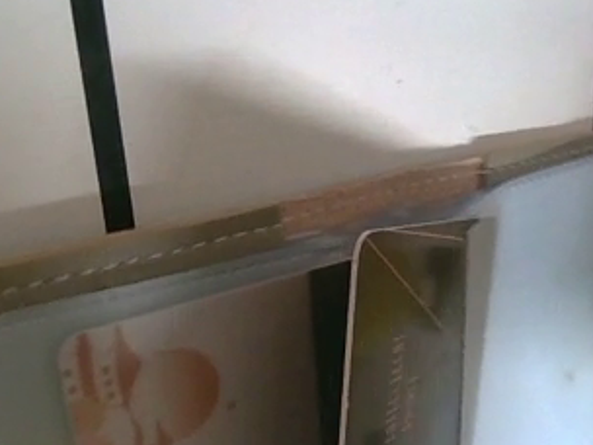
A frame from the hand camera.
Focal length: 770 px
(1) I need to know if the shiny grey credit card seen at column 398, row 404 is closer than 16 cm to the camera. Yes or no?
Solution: yes
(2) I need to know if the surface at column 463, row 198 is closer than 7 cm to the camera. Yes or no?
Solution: no
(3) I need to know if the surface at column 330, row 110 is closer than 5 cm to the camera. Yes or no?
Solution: no
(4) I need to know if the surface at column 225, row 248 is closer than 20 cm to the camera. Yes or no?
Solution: yes
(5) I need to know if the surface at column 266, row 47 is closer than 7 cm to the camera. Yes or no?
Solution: no
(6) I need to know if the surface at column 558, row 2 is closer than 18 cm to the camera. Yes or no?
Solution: yes
